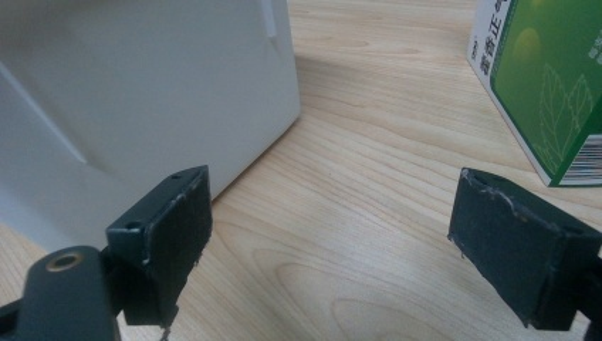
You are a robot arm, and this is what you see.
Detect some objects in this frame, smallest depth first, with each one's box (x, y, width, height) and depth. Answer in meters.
- white plastic container: [0, 0, 300, 250], 0.105 m
- green box: [467, 0, 135, 186], 0.150 m

